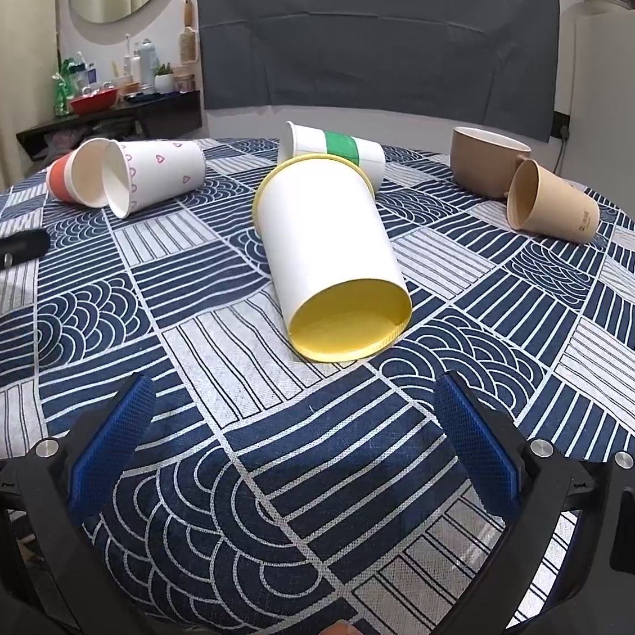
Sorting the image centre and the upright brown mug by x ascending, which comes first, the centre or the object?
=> The centre
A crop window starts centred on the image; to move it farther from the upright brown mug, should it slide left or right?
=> Left
